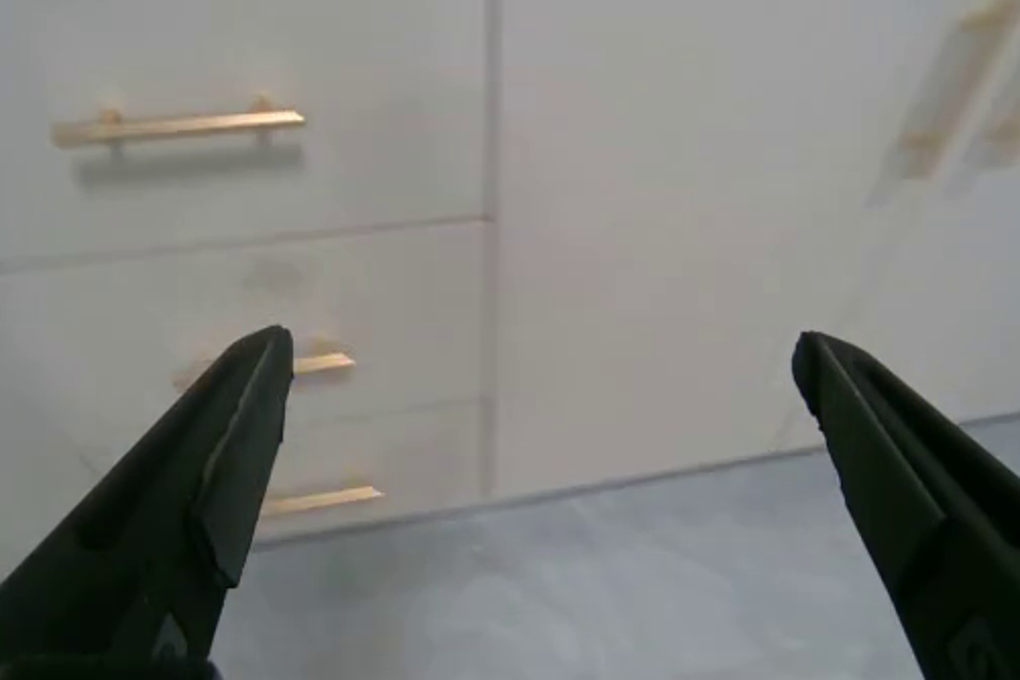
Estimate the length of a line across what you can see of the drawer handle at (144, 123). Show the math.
Real span ≈ 16.1 cm
Opposite edges: (51, 132), (296, 111)
Span in the image = √((296 − 51)² + (132 − 111)²) = 246 px
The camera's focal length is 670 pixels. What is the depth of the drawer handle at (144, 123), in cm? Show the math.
Distance = focal length × real span / span in the image = 670 × 16.1 / 246 = 43.8 cm
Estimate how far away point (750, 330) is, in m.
0.803
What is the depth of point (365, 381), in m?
0.693
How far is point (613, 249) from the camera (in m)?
0.649
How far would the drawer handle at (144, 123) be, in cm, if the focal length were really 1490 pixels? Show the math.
Distance = focal length × real span / span in the image = 1490 × 16.1 / 246 = 97.5 cm
